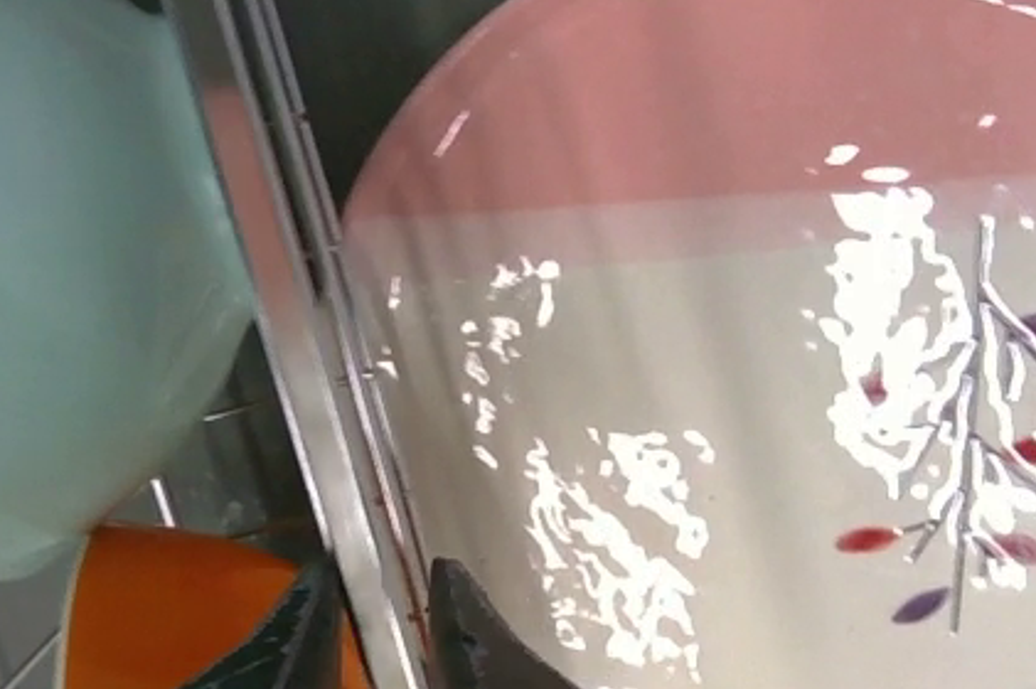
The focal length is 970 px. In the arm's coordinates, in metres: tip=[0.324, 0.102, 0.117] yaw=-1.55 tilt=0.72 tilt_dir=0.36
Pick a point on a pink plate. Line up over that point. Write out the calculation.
Pink plate: at (781, 318)
Spot straight below the gripper: (503, 450)
Offset right in the image: about 0.063 m
Offset up in the image: about 0.035 m
Image right, in the arm's axes = (cos(yaw), sin(yaw)) = (cos(-1.55), sin(-1.55)) = (0.021, -1.000)
Image up, in the arm's axes = (-sin(yaw), cos(yaw)) = (1.000, 0.021)
Move = offset right * image right + offset up * image up = 0.063 * (0.021, -1.000) + 0.035 * (1.000, 0.021) = (0.036, -0.062) m
Goal = tip + move = (0.324, 0.102) + (0.036, -0.062) = (0.360, 0.040) m
Length of the move = sqrt(0.036^2 + (-0.062)^2) = 0.072 m
Already lined up (within 0.02 m)? 0.072 >= 0.02, so no
